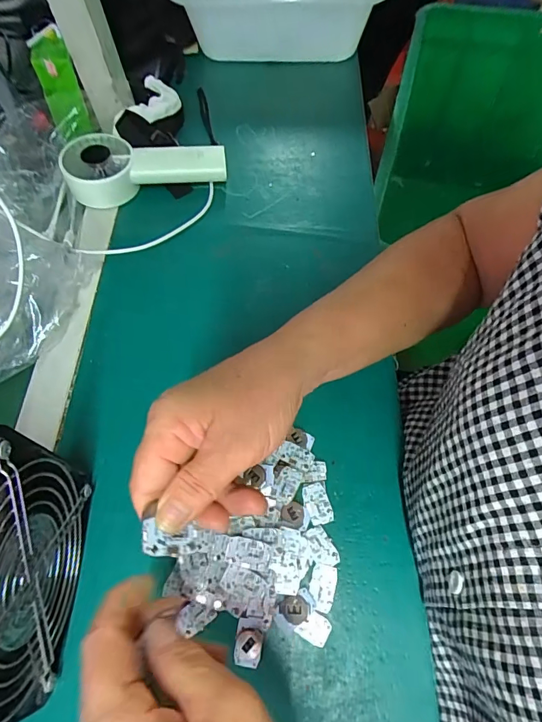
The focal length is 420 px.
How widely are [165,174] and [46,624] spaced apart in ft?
1.420

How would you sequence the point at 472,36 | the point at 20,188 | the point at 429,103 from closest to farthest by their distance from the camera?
the point at 20,188 → the point at 472,36 → the point at 429,103

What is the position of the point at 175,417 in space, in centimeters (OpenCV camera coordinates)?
(-4.8, 2.9, 21.1)

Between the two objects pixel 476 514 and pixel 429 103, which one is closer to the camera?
pixel 476 514

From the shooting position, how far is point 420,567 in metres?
0.294

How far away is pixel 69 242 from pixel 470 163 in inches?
36.36

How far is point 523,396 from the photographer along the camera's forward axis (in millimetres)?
205

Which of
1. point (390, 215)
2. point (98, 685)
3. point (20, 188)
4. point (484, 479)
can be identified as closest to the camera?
point (98, 685)

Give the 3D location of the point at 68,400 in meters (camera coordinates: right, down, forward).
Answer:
(-0.186, 0.036, 0.383)

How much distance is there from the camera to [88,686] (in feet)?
0.528

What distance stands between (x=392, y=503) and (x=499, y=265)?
19.8 cm

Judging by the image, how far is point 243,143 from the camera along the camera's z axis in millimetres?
521

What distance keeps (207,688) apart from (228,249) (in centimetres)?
38.1

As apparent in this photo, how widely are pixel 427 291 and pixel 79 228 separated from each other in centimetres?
38.1

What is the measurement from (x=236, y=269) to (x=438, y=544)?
31.3 centimetres

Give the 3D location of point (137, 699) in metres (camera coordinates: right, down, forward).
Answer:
(-0.050, 0.128, 0.158)

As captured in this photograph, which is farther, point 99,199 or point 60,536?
point 99,199

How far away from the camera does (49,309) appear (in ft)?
1.316

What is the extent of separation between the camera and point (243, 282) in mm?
441

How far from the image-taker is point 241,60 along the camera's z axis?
1.960 ft

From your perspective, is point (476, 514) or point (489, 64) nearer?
point (476, 514)

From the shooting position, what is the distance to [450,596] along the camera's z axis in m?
0.250

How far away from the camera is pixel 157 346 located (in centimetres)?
41.5
